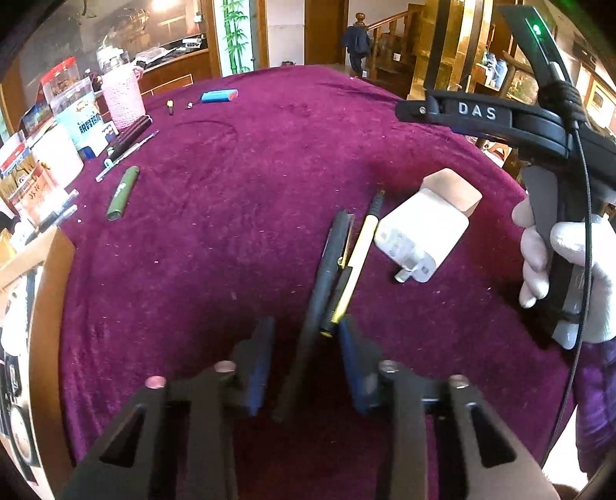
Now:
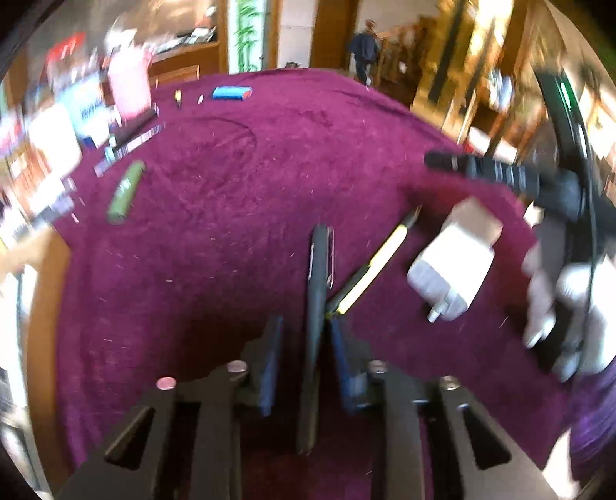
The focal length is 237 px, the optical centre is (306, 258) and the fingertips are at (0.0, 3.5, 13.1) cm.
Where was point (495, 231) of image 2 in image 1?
[472, 199]
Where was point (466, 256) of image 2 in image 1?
[438, 220]
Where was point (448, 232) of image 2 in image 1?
[416, 198]
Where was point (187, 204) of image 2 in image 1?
[174, 197]
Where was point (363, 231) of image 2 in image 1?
[334, 205]
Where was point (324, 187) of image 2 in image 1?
[296, 170]
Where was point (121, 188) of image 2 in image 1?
[118, 189]
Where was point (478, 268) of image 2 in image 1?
[451, 231]
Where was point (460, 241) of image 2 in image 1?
[430, 206]
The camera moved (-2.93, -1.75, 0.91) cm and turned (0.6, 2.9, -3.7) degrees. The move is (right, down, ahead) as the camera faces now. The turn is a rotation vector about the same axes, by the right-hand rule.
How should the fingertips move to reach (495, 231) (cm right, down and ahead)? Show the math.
Match in image 1: (472, 199)
Lens distortion: too large to triangulate
Depth by eye ≈ 15.4 cm
Right of the camera ≈ 16.2 cm
Down from the camera ≈ -2.3 cm
From the fingertips = (right, down, depth) - fingertips = (16.2, -2.3, 15.4) - (0.0, 3.5, 13.1) = (16.2, -5.8, 2.3) cm
Between the fingers? no
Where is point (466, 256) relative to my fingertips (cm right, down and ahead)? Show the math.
Match in image 1: (438, 220)
Lens distortion: too large to triangulate
Depth by eye ≈ 13.0 cm
Right of the camera ≈ 10.6 cm
Down from the camera ≈ -0.2 cm
From the fingertips = (right, down, depth) - fingertips = (10.6, -0.2, 13.0) - (0.0, 3.5, 13.1) = (10.6, -3.7, -0.1) cm
Between the fingers? no
